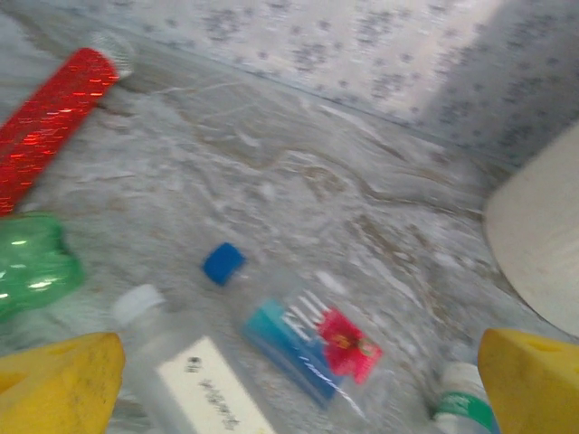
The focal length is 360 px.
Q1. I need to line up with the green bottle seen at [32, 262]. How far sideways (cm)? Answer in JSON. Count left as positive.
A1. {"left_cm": 15.8}

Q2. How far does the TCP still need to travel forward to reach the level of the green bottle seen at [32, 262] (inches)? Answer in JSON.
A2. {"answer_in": 4.2}

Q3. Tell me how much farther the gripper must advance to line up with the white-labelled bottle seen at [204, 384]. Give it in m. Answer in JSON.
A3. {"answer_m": 0.070}

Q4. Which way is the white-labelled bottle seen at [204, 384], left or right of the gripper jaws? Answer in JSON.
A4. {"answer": "left"}

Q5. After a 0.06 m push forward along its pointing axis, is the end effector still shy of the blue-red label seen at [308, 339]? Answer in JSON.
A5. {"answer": true}

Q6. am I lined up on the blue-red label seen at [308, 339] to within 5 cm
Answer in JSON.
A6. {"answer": false}

